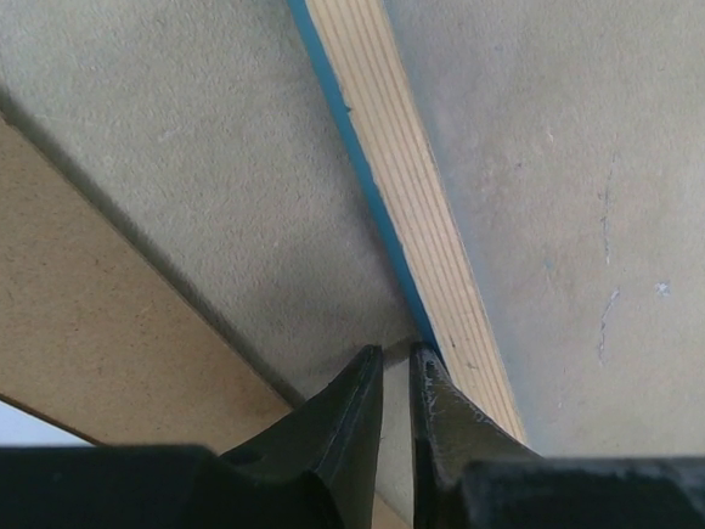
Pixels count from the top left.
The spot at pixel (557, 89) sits 136 mm from the camera.
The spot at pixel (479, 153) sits 137 mm from the camera.
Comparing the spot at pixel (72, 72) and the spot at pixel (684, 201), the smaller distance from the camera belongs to the spot at pixel (72, 72).
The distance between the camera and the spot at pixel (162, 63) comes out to 115 mm.
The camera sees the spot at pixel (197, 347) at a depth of 133 mm.
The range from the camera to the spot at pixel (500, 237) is 147 mm.
